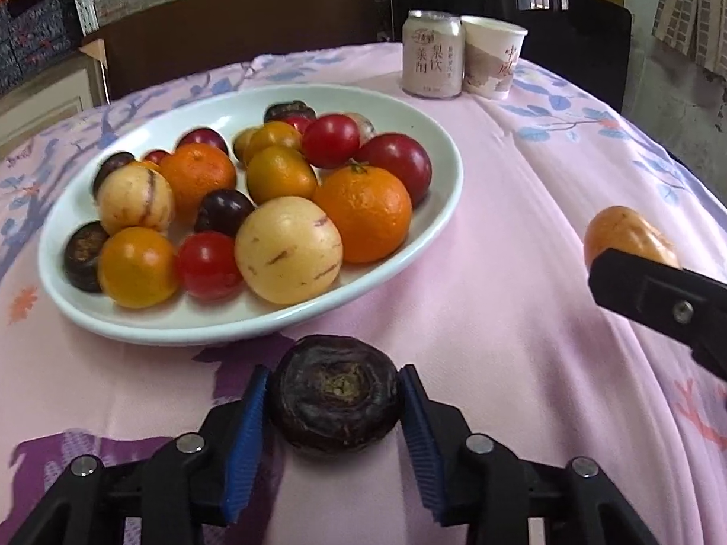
After a quarter turn clockwise, is the paper cup below or above the dark purple-brown fruit seen at x=336, y=396? Answer in JSON. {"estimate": "below"}
Working up from the photo's lower edge, would the paper cup be met later than the dark purple-brown fruit seen at x=336, y=396? Answer in JSON. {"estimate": "yes"}
If the true camera distance of the dark purple-brown fruit seen at x=336, y=396 were mistakenly recorded as the distance of the paper cup, would the recorded value for the paper cup be too high or too low? Answer in JSON. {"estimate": "too low"}
If someone behind the camera can't find the dark purple-brown fruit seen at x=336, y=396, should I say check to the left or right of the paper cup? Answer in JSON. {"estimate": "left"}
When rendering a z-buffer whose values increase with distance from the camera, which has the smaller value, the dark purple-brown fruit seen at x=336, y=396 or the paper cup? Answer in JSON. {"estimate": "the dark purple-brown fruit"}
In image coordinates where y increases downward, which object has the bigger y value: the paper cup or the dark purple-brown fruit seen at x=336, y=396? Answer in JSON. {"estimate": "the dark purple-brown fruit"}
